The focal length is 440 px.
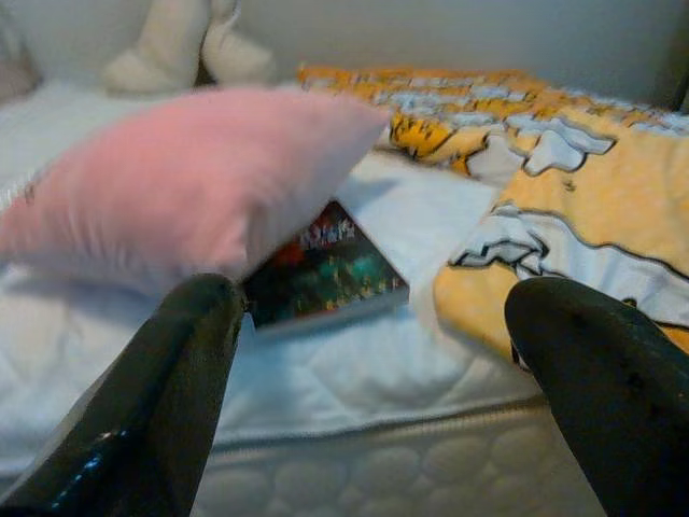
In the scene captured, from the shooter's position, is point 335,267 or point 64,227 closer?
point 64,227

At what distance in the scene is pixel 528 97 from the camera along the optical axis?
3.735 ft

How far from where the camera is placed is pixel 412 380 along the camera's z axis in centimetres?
38.0

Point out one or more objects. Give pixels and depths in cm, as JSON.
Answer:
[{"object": "book", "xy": [328, 264], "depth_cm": 42.9}]

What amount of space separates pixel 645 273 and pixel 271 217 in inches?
14.11

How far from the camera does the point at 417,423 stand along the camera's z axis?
1.267 ft

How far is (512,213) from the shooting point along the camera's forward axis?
1.617ft

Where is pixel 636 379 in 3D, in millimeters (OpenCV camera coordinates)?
(44, 19, 66)

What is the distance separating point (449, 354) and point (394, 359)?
0.051 m

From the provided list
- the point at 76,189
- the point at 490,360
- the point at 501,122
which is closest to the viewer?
the point at 76,189

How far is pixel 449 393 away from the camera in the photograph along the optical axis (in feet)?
1.268

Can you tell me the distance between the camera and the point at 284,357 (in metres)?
0.370

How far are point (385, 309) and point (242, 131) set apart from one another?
20.0 cm

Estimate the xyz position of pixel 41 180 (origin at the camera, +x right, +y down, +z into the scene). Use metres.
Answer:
(-0.257, -0.064, 0.375)

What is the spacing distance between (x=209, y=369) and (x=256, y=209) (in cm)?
25.2

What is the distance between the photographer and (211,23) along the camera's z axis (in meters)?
1.224

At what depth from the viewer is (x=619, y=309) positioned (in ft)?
0.249

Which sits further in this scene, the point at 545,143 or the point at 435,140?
the point at 435,140
